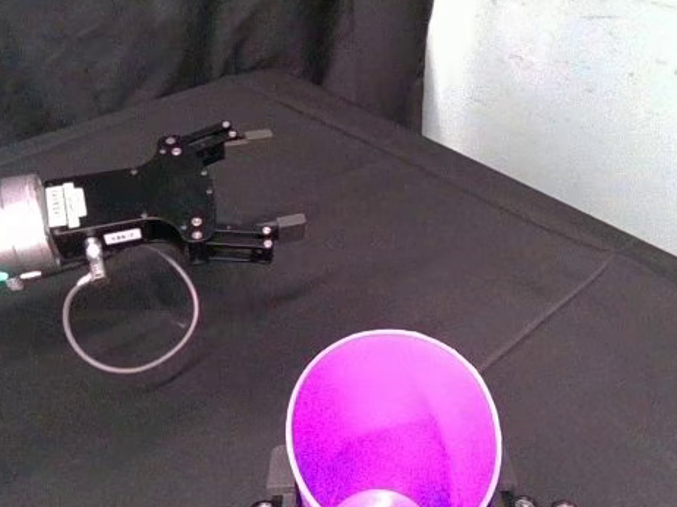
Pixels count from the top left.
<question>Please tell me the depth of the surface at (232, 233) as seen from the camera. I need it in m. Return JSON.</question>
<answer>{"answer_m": 0.355}</answer>
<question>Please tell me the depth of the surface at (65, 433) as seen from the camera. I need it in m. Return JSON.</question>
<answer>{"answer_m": 0.372}</answer>
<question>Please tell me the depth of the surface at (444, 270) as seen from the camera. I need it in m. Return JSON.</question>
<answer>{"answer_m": 0.481}</answer>
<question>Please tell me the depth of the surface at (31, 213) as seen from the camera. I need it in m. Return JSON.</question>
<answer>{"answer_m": 0.326}</answer>
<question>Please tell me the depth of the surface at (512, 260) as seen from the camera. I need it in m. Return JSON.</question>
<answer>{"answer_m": 0.487}</answer>
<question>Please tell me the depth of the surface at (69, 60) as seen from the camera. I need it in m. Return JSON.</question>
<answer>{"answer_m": 0.700}</answer>
